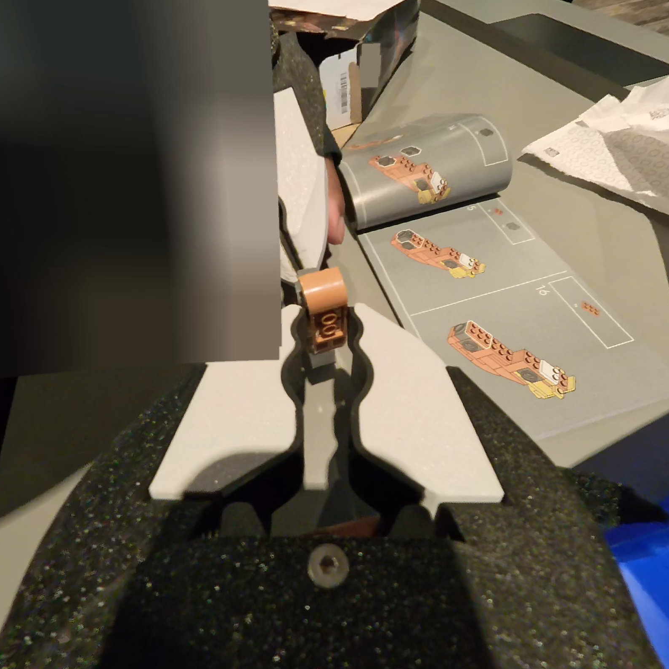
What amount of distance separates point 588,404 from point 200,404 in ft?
0.653

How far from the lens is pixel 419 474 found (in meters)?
0.067

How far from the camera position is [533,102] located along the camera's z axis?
1.231ft

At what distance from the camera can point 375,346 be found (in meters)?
0.102

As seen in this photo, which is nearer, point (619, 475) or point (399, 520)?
point (399, 520)

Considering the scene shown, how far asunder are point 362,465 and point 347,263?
0.676 feet

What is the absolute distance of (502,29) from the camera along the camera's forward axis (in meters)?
0.503

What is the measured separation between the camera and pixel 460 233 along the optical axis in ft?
0.863

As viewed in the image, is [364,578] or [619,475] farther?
[619,475]

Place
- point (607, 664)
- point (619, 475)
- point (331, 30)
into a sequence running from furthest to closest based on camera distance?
point (331, 30) → point (619, 475) → point (607, 664)

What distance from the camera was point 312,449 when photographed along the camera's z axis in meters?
0.184

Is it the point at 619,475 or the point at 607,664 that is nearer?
the point at 607,664

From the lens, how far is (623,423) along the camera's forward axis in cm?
18.0

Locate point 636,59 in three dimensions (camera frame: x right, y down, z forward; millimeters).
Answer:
(361, -328, 414)

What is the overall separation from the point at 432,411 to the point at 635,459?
15.9 cm

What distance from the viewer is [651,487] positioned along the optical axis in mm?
164

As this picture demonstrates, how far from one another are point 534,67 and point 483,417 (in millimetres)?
531

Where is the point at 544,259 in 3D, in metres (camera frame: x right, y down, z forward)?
(0.148, -0.052, 0.243)

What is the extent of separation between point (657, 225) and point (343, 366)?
0.260 meters

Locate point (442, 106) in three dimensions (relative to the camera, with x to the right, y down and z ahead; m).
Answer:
(0.122, -0.259, 0.388)

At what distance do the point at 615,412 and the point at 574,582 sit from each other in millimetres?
171

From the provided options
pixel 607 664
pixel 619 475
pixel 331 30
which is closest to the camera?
pixel 607 664

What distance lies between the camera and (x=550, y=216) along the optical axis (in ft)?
0.891
